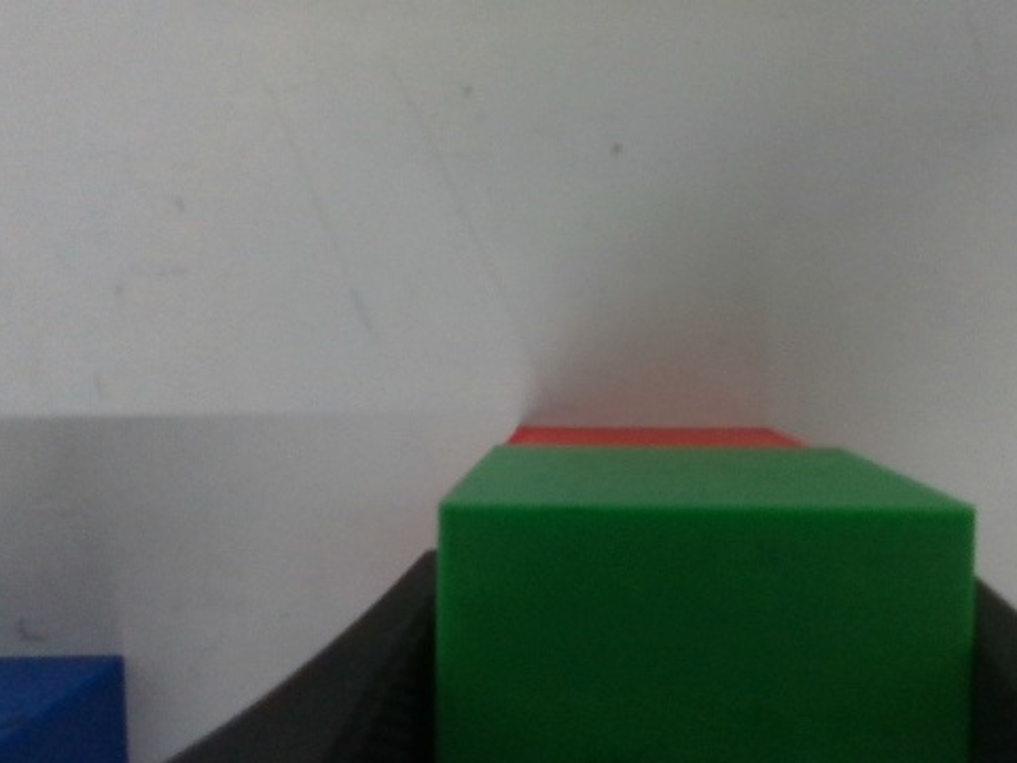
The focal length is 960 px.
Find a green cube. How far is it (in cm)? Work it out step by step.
Location: (706, 596)
Endpoints: (437, 604), (971, 604)
Size in the image = 971 - 437 = 534 px
True size: about 5.3 cm
Distance = focal length * true size / size in the image = 960 * 5.3 / 534 = 9.5 cm
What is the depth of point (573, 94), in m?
0.177
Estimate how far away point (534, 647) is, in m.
0.092
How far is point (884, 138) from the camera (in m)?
0.181
